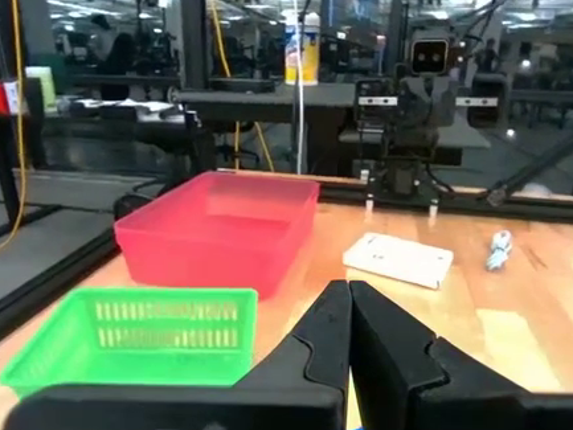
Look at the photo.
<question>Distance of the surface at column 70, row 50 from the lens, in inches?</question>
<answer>~133.8 in</answer>
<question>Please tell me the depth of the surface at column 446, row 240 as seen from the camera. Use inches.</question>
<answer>~24.3 in</answer>
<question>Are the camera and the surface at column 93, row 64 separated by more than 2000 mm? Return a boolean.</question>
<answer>true</answer>
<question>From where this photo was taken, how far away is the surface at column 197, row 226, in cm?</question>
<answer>~63.8 cm</answer>
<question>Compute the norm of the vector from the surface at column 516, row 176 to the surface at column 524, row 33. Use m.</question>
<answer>~3.334 m</answer>
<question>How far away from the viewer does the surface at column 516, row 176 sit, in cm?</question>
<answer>~68.8 cm</answer>
